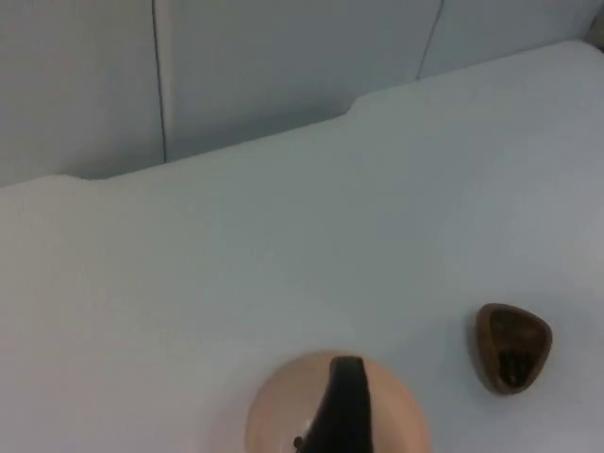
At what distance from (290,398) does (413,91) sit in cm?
53.7

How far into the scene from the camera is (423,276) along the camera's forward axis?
0.640 meters

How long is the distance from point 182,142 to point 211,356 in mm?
304

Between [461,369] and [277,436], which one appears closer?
[277,436]

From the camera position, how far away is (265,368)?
1.785 feet

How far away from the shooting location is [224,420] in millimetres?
507

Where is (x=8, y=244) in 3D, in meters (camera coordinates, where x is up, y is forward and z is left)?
(-0.008, 0.591, 0.301)

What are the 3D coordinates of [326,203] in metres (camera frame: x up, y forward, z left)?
(0.040, 0.691, -0.024)

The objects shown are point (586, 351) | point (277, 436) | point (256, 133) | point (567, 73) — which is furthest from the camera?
point (567, 73)

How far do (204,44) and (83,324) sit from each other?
32.0cm

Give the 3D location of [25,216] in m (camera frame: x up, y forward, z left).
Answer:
(0.022, 0.617, 0.296)

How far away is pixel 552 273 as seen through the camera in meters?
0.670

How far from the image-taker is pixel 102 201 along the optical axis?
644mm

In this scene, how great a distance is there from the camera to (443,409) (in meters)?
0.543

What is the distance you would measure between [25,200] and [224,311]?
25.5 cm

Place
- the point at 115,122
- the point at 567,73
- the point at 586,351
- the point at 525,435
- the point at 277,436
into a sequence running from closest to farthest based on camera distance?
the point at 277,436 → the point at 525,435 → the point at 586,351 → the point at 115,122 → the point at 567,73

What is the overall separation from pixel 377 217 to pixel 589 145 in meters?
0.367

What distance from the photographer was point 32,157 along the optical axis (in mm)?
631

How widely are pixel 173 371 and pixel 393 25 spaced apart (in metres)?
0.523

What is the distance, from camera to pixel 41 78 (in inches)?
22.32

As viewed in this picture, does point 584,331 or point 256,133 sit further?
point 256,133

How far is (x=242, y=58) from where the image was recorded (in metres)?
0.678

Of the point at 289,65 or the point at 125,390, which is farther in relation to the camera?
the point at 289,65
